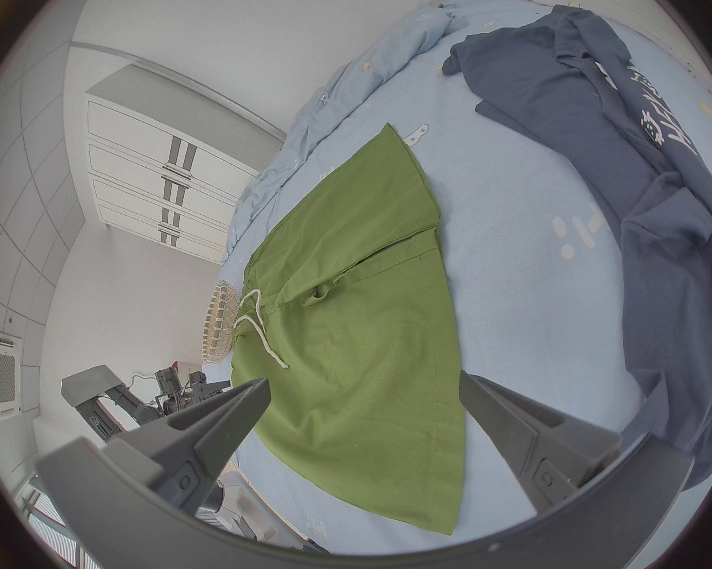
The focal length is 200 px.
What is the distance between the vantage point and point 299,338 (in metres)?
0.266

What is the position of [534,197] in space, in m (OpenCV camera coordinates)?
(0.147, -0.071, 0.126)

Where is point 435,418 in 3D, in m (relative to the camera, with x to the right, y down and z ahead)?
(0.061, 0.103, 0.134)

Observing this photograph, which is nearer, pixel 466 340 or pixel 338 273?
pixel 466 340

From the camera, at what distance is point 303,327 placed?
0.900ft

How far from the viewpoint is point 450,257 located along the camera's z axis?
0.172 metres

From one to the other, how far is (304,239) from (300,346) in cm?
18.8

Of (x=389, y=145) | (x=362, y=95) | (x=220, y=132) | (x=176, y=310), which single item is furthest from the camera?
(x=176, y=310)

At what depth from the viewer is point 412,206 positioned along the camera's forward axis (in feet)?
0.671

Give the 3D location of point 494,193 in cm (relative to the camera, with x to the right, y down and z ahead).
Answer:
(12.6, -8.3, 15.3)

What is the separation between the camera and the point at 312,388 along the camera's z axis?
23.9 cm

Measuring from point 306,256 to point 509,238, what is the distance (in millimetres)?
286

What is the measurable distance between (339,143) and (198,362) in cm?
343.8

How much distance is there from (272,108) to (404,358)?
1.854 meters

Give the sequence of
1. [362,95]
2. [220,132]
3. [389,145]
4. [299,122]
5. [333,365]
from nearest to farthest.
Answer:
[333,365], [389,145], [362,95], [299,122], [220,132]

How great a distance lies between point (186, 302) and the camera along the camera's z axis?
2218mm

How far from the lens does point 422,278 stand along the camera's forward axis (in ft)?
0.582

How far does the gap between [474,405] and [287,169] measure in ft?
2.575

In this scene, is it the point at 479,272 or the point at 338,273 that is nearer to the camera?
the point at 479,272

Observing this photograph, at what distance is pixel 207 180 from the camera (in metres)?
1.179

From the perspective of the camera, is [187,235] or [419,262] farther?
[187,235]

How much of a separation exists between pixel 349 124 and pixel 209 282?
2.740 metres

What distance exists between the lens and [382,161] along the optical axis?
0.280 meters
